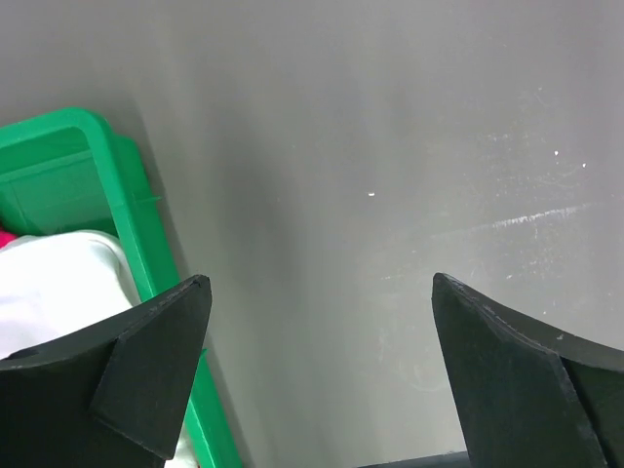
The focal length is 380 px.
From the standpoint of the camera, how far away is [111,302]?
0.227 metres

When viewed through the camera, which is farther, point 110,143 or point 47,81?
point 47,81

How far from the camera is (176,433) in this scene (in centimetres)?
11.6

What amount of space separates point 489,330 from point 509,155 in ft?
0.678

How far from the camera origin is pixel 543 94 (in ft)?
0.834

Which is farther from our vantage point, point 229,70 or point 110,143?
point 229,70

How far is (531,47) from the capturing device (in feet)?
0.817

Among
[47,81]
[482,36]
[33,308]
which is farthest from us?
[47,81]

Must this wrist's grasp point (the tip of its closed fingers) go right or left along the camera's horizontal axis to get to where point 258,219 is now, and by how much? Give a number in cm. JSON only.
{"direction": "left", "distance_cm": 4.5}

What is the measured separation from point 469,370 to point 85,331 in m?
0.104

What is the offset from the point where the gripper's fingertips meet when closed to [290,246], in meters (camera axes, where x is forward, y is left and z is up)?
(0.141, 0.021, 0.010)

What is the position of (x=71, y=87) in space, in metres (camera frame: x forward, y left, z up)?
(0.278, 0.181, 0.109)

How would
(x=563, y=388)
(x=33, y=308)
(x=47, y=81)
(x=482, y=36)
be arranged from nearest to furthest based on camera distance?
1. (x=563, y=388)
2. (x=33, y=308)
3. (x=482, y=36)
4. (x=47, y=81)

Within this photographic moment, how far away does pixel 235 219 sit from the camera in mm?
289

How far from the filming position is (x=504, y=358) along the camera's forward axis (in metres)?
0.089

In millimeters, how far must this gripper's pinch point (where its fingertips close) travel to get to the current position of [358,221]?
139

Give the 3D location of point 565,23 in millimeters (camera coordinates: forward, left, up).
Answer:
(245, -162, 137)

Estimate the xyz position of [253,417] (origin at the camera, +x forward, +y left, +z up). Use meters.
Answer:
(0.323, 0.054, -0.156)

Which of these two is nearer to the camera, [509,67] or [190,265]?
[509,67]

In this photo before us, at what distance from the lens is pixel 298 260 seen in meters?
0.292

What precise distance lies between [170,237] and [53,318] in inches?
3.81

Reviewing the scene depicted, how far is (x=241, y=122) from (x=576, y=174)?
0.239 meters

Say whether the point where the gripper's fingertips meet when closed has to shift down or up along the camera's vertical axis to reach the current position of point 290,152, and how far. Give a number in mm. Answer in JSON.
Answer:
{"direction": "up", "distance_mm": 79}

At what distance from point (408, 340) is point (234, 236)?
15.8 cm

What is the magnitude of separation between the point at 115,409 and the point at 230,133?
0.739 ft

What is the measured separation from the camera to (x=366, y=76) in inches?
10.28

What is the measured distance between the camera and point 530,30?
0.810ft
